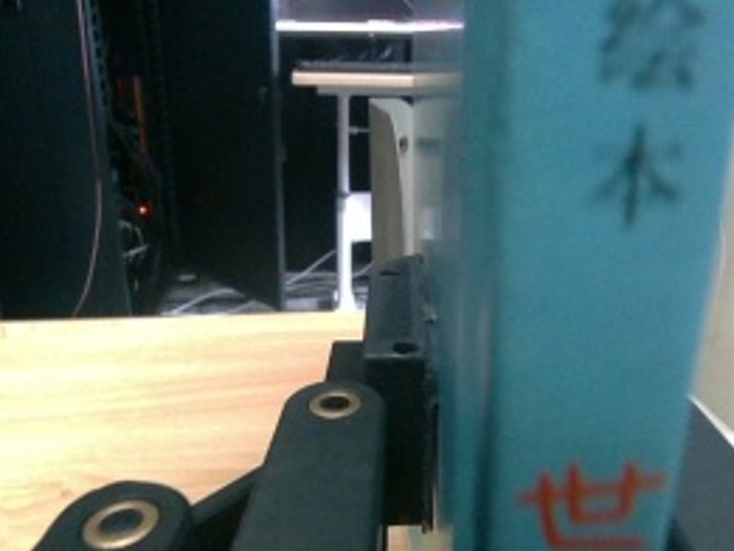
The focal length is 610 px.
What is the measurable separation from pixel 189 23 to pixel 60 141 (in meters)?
0.650

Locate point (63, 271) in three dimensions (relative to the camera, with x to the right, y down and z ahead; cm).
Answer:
(-64.7, -0.8, 133.9)

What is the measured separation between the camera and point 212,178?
5.995 ft

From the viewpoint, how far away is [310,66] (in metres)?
1.520

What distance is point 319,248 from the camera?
2.062 meters

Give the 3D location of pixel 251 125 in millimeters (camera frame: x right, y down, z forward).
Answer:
(-297, -391, 1617)

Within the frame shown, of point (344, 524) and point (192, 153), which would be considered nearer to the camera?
point (344, 524)

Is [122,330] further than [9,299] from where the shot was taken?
No

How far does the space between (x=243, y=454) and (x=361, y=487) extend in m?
0.268

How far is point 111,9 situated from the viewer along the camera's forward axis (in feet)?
5.979

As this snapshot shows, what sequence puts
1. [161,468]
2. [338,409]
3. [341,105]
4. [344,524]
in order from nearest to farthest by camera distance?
[344,524] → [338,409] → [161,468] → [341,105]

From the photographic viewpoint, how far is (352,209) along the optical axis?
185.7cm

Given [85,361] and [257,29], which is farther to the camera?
[257,29]

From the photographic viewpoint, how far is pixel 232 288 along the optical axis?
1.908 meters

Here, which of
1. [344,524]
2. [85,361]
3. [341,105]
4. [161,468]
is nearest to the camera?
[344,524]

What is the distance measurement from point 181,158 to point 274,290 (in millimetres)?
555

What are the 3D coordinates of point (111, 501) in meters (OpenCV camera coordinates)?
(-0.026, 0.023, 0.062)

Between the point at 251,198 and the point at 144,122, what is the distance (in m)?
0.515

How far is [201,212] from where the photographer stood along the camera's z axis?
1.926 m

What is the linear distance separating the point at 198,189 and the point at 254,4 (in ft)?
2.028

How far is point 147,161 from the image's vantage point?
1.926 metres

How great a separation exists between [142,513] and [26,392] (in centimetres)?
35.8

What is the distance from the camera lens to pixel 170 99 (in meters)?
1.899
